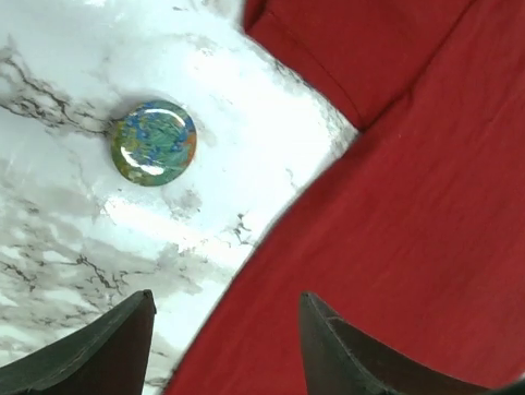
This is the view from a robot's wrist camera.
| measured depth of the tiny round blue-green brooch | 20 centimetres |
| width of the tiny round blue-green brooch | 4 centimetres |
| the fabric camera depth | 34 centimetres |
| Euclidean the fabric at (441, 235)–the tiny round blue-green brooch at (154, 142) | 25 centimetres |
